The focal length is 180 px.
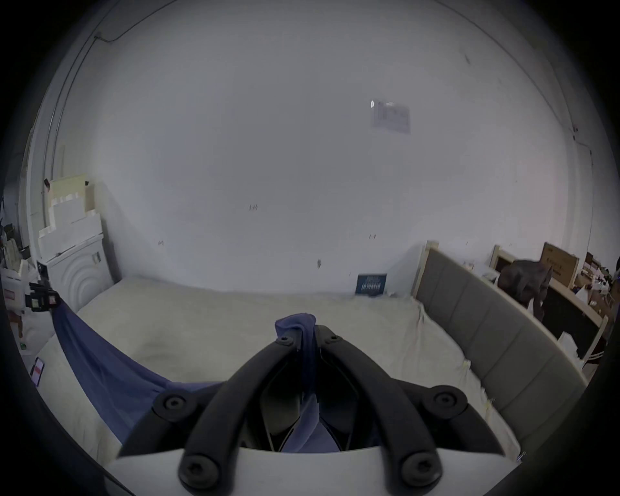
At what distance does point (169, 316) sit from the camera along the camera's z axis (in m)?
0.681

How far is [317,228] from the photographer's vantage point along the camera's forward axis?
0.908 m

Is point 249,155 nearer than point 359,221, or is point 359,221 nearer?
point 249,155

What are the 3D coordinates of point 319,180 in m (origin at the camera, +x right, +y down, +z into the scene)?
(0.045, -0.325, 0.832)

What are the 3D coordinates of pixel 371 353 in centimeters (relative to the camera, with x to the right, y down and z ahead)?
(22.3, 38.4, 58.1)

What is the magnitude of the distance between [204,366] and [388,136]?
126.2cm

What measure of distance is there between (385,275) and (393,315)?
0.276 m

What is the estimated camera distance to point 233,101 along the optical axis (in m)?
0.675

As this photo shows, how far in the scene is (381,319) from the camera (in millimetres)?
759

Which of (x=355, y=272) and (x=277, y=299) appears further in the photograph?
(x=355, y=272)

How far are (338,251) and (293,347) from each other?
884mm

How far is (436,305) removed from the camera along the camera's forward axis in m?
0.714

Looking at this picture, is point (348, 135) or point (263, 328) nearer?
point (263, 328)

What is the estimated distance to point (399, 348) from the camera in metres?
0.583

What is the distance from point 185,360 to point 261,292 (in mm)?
564

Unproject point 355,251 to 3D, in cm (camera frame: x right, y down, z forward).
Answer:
(23.6, 1.5, 95.1)

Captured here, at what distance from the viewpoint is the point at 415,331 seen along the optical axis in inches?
25.80

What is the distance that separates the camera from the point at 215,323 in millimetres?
705

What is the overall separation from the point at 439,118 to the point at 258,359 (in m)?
1.277

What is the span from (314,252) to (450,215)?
86.6 centimetres

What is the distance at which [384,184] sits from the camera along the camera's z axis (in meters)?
0.842
